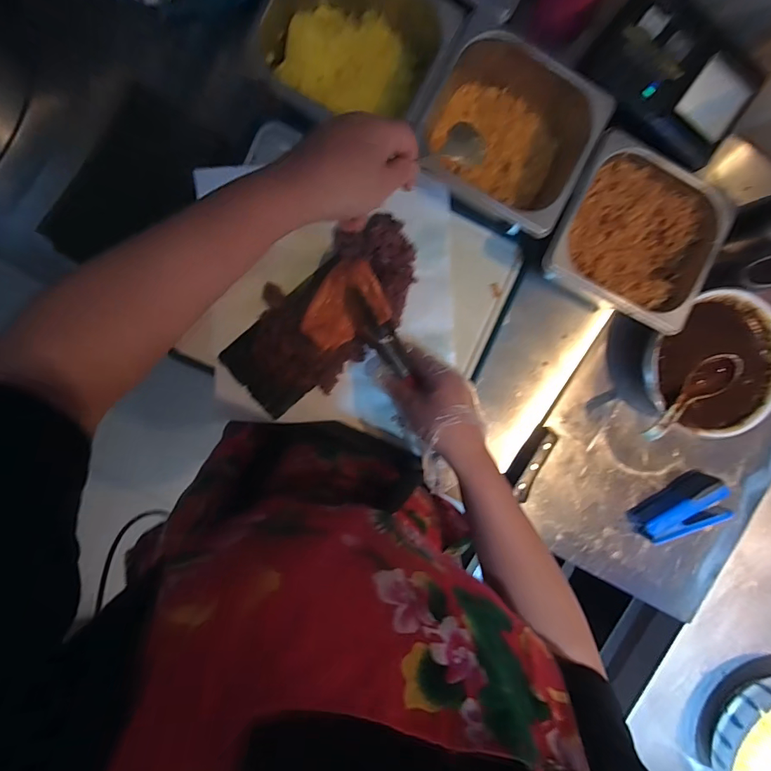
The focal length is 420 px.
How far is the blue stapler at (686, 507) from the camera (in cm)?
56.7
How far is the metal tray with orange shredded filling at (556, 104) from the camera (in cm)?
46.2
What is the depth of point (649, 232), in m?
0.438
